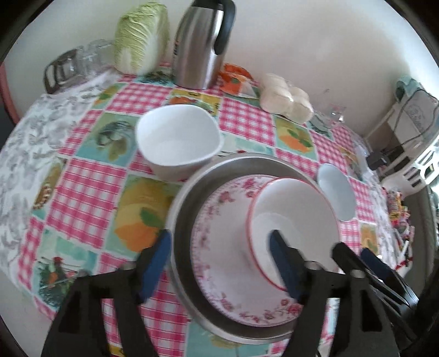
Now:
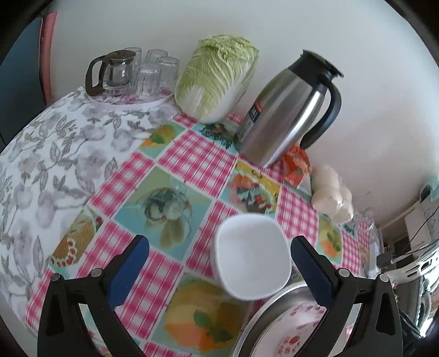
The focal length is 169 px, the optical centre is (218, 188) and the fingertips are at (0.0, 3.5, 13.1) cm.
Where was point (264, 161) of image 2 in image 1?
[200, 83]
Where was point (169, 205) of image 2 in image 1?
[114, 131]
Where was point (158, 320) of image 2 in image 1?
[109, 225]
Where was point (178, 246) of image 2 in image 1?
[123, 156]
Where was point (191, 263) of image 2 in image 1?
[134, 166]
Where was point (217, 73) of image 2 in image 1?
[135, 33]
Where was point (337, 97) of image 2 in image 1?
[230, 5]
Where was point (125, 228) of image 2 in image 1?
[82, 158]
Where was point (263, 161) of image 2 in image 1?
[200, 84]
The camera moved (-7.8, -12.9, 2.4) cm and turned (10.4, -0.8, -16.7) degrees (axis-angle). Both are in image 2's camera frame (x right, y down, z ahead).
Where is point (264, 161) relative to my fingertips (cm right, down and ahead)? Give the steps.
Same point in image 1: (200, 83)
Lens distortion: too large to triangulate
Depth ≈ 36.0 cm
Right of the camera ≈ 10.1 cm
Down from the camera ≈ -6.0 cm
Offset = (right, down, depth) − fingertips = (10.1, -6.0, 36.0) − (0.0, 3.5, 13.1) = (10.1, -9.5, 22.9) cm
Would the fingertips close on that exact spot? no
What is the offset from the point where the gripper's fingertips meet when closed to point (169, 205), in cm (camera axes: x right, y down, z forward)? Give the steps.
Same point in image 1: (114, 131)
Lens distortion: too large to triangulate
Depth ≈ 24.6 cm
Right of the camera ≈ -7.5 cm
Down from the camera ≈ 2.5 cm
Offset = (right, down, depth) − fingertips = (-7.5, 2.5, 24.6) − (0.0, 3.5, 13.1) = (-7.5, -1.0, 11.5) cm
Would the fingertips close on that exact spot? no
